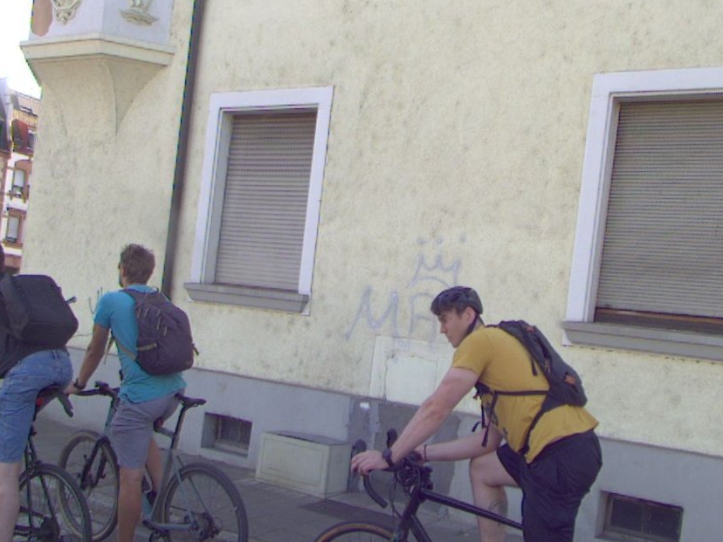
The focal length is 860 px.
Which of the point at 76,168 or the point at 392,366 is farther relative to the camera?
the point at 76,168

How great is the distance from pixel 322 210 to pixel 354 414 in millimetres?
1872

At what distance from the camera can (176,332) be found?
498 cm

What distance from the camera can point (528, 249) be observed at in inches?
279

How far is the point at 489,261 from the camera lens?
7262 millimetres

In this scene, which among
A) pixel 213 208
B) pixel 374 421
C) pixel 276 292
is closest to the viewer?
pixel 374 421

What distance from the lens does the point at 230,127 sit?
9.07 m

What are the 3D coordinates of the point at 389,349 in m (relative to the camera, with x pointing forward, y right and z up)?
(7.66, 0.24, -0.68)

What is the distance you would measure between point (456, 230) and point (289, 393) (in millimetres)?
2160

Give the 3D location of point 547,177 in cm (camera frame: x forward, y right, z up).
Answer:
(708, 152, 72)

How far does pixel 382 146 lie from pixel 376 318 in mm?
1499

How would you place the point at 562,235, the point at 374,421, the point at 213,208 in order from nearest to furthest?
the point at 562,235 → the point at 374,421 → the point at 213,208

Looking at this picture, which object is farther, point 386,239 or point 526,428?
point 386,239

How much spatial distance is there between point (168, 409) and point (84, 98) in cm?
587

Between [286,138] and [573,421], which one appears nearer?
[573,421]

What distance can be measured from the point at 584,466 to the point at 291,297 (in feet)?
16.2

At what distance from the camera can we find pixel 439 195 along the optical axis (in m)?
7.57

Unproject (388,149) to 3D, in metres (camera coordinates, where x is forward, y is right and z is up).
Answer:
(7.86, 0.24, 1.04)

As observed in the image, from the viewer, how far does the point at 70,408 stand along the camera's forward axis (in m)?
4.34

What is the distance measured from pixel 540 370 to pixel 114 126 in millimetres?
7342

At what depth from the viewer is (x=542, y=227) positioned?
23.1ft

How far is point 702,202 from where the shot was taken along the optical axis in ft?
21.6

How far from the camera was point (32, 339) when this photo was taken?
429 centimetres
